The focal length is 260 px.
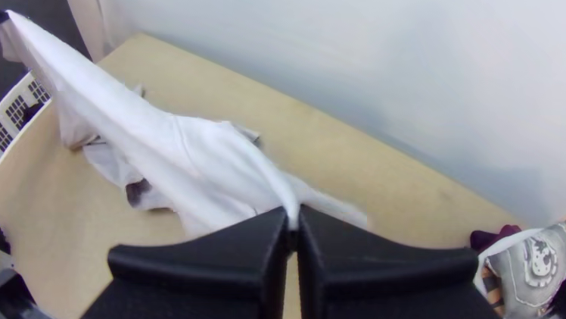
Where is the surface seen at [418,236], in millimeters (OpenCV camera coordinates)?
(207, 122, 350)

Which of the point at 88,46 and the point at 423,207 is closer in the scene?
the point at 423,207

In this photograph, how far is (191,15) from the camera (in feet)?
1.706

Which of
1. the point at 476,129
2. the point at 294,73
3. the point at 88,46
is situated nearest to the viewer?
the point at 476,129

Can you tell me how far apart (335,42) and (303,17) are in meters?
0.070

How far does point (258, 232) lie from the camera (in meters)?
0.070

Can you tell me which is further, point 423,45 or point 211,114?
point 211,114

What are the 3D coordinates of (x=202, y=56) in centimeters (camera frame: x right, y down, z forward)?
(-21.2, -26.3, 61.5)

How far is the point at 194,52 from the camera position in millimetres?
617

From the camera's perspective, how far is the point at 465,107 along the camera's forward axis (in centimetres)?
34.7

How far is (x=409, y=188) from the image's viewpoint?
39.5 centimetres

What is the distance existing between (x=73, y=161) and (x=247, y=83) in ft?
1.329

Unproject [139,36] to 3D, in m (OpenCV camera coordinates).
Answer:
(-0.436, -0.358, 0.630)

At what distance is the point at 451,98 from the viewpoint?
355 mm

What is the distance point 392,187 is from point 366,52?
0.740 feet

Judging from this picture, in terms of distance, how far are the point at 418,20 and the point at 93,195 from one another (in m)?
0.597

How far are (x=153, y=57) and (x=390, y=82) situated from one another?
55.2 cm

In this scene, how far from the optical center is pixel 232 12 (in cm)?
46.0

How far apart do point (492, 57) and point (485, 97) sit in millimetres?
73

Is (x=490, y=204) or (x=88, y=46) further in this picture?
(x=88, y=46)

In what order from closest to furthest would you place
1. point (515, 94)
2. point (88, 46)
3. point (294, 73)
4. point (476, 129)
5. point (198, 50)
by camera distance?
point (515, 94) → point (476, 129) → point (294, 73) → point (198, 50) → point (88, 46)

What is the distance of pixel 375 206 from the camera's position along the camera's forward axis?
37.8cm

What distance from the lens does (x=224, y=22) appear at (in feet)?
1.614
